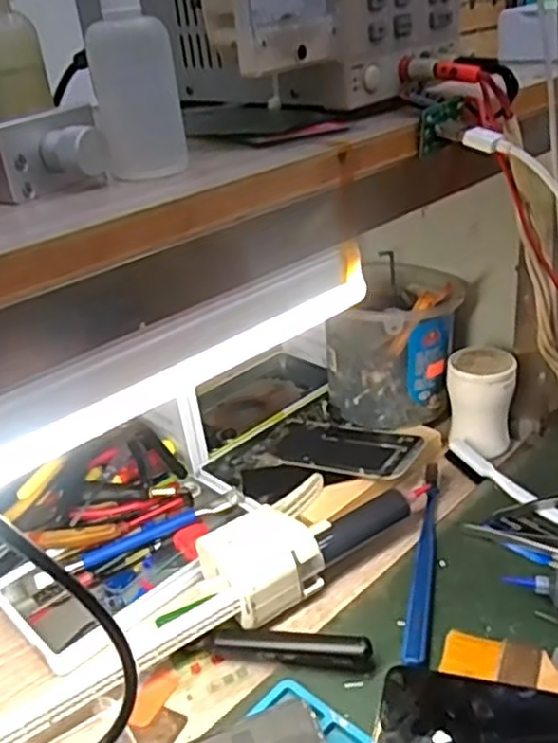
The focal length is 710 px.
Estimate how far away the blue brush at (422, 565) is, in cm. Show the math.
Opposite edges: (432, 465), (413, 666)
Actual span parallel to the image plane ≈ 14.1 cm
Span in pixels = sqrt((432 - 413)^2 + (666 - 465)^2) = 202 px
Depth = focal length * actual span / span in pixels = 710 * 14.1 / 202 = 49.6 cm
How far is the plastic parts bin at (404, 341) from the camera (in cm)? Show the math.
Opposite edges: (388, 250), (388, 430)
Actual span parallel to the image plane ≈ 16.1 cm
Span in pixels = 430 - 250 = 180 px
Depth = focal length * actual span / span in pixels = 710 * 16.1 / 180 = 63.5 cm
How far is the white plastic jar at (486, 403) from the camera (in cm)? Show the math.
Opposite edges: (493, 346), (484, 458)
Actual span parallel to the image plane ≈ 9.4 cm
Span in pixels = sqrt((493 - 484)^2 + (458 - 346)^2) = 112 px
Depth = focal length * actual span / span in pixels = 710 * 9.4 / 112 = 59.6 cm
